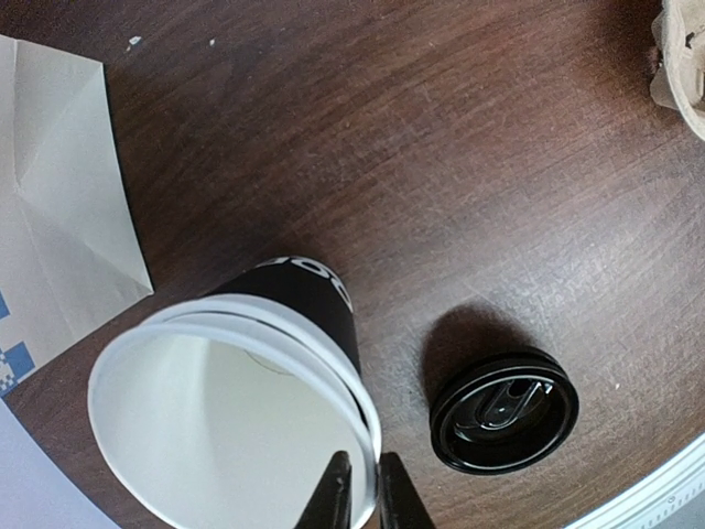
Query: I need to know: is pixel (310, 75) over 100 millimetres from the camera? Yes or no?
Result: yes
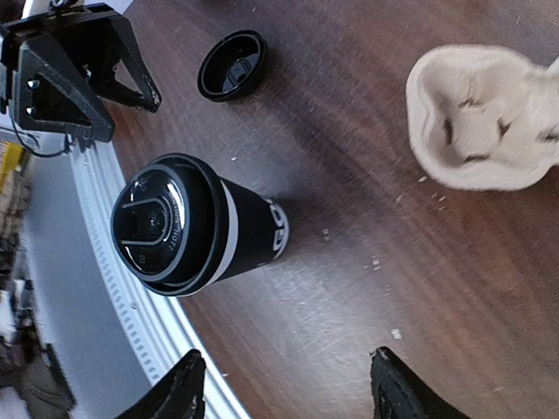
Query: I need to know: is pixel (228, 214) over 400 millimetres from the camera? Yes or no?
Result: no
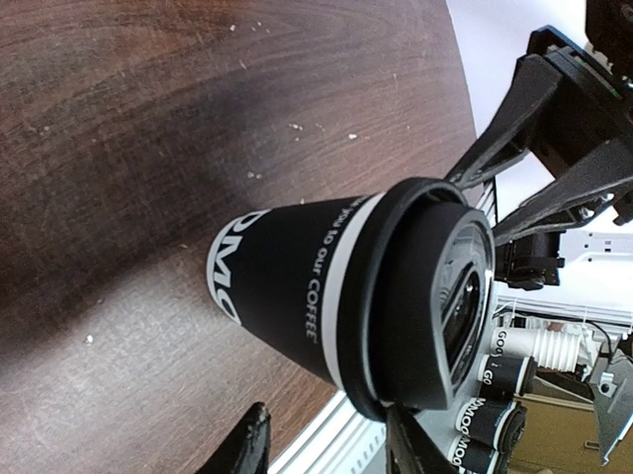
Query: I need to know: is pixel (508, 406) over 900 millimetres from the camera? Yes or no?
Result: no
